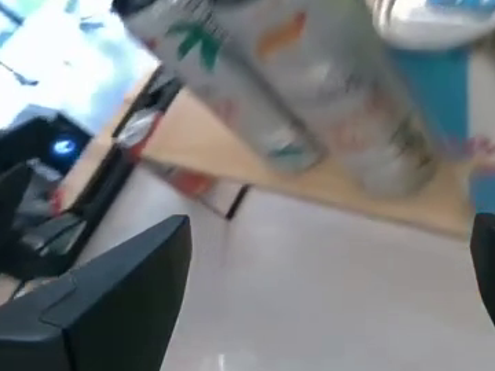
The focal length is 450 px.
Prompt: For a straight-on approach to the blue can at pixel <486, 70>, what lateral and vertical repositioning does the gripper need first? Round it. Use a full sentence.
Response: To point right at the blue can at pixel <486, 70>, I need to shift 5 cm to the right and 3 cm up.

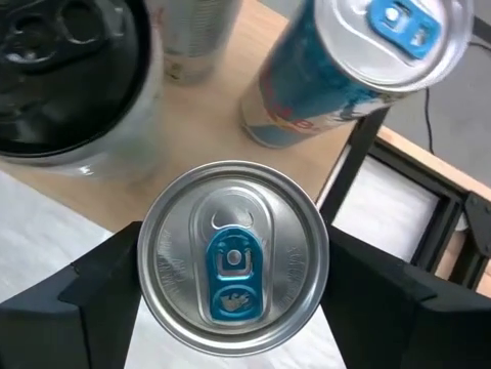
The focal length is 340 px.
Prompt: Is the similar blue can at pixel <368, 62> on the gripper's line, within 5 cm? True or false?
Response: False

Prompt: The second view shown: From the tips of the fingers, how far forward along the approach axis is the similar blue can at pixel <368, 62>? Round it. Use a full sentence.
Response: The similar blue can at pixel <368, 62> lies ahead of the gripper tips, along the gripper axis, by 2 cm.

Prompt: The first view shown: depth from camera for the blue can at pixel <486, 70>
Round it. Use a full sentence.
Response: The camera's distance to the blue can at pixel <486, 70> comes out to 14 cm.

